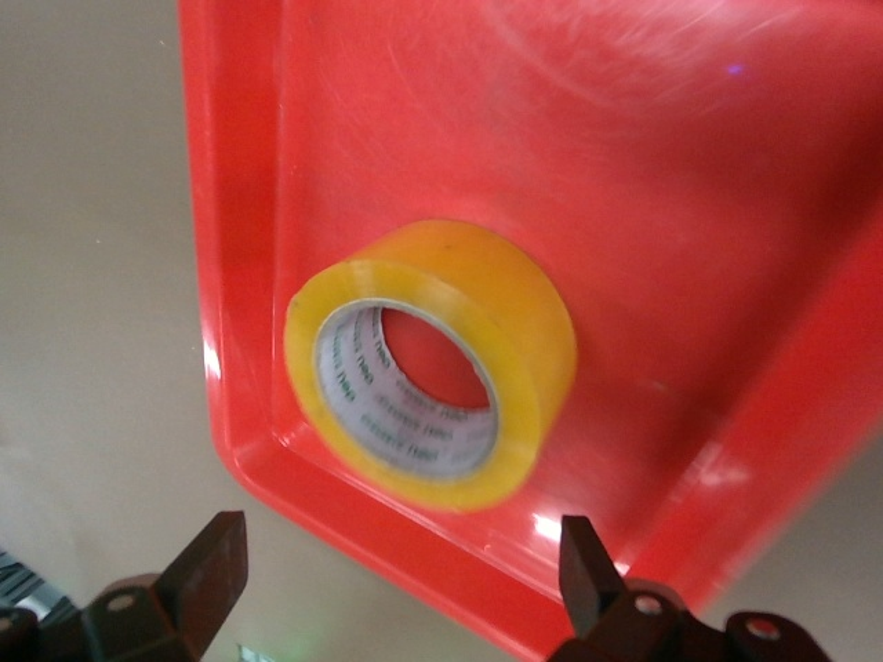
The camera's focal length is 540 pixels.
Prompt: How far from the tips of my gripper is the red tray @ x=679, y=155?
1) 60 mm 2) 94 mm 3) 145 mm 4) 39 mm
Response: 3) 145 mm

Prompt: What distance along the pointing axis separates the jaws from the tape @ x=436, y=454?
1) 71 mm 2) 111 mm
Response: 1) 71 mm

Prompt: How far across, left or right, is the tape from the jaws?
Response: right 8 mm

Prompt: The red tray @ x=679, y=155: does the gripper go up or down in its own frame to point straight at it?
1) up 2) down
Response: 1) up

